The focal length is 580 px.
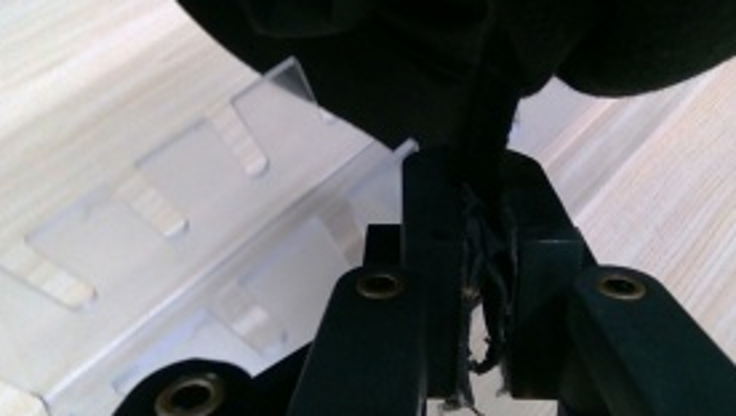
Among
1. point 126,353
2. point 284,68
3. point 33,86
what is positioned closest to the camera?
point 284,68

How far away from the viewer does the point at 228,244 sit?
0.813 feet

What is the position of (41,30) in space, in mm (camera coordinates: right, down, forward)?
(-215, -118, 393)

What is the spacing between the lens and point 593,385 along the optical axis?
7.2 cm

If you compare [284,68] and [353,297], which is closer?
[353,297]

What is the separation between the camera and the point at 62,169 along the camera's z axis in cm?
31.2

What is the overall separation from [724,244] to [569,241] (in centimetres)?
18.2

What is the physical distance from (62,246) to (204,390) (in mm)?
155

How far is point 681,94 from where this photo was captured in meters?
0.265

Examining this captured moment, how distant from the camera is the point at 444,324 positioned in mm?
82

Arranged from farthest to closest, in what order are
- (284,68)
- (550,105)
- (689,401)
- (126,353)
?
(550,105), (126,353), (284,68), (689,401)

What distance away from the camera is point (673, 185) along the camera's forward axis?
9.36 inches

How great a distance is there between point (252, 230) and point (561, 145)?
0.472ft

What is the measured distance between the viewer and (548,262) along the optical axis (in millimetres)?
78

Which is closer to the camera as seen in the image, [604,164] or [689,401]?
[689,401]

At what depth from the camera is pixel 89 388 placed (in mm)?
234

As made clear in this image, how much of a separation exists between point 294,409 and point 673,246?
0.210 metres

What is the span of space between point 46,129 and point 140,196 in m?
0.163

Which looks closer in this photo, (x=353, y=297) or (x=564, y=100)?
(x=353, y=297)

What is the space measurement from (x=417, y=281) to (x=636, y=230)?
0.186m

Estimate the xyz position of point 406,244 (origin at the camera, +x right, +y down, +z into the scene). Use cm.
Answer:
(0.6, 0.5, 8.1)

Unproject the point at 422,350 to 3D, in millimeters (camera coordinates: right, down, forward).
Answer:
(6, 15, 63)

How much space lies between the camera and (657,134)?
0.254m
